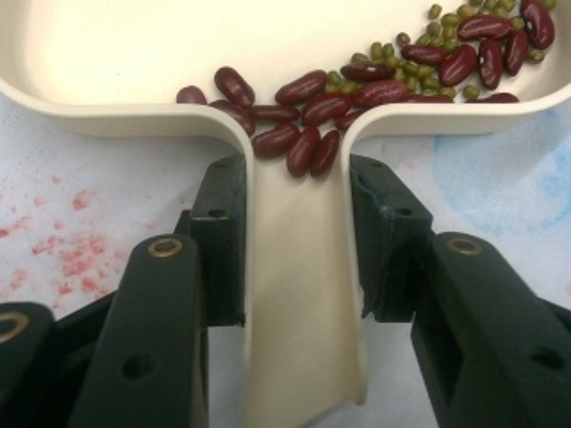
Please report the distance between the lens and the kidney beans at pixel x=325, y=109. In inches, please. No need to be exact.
Approximately 4 inches.
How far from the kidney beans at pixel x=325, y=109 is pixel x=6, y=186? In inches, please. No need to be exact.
Approximately 4 inches.
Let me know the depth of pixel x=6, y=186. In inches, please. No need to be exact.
Approximately 5 inches.
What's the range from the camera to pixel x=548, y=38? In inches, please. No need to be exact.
Approximately 4 inches.
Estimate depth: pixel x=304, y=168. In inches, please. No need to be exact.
Approximately 4 inches.
